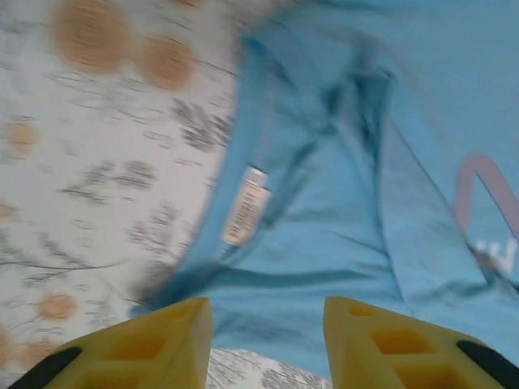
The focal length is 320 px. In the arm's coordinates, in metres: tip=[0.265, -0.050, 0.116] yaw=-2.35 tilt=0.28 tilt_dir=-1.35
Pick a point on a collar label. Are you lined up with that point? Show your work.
Collar label: at (243, 206)
Where the gripper would land: (240, 213)
Offset right in the image ≈ 0.002 m
Offset up in the image ≈ 0.005 m
Image right, in the arm's axes = (cos(yaw), sin(yaw)) = (cos(-2.35), sin(-2.35)) = (-0.703, -0.711)
Image up, in the arm's axes = (-sin(yaw), cos(yaw)) = (0.711, -0.703)
Move = offset right * image right + offset up * image up = 0.002 * (-0.703, -0.711) + 0.005 * (0.711, -0.703) = (0.002, -0.005) m
New position = tip + move = (0.265, -0.050) + (0.002, -0.005) = (0.267, -0.055) m
Length of the move = sqrt(0.002^2 + (-0.005)^2) = 0.005 m
Lined up (within 0.02 m)? 0.005 < 0.02, so yes
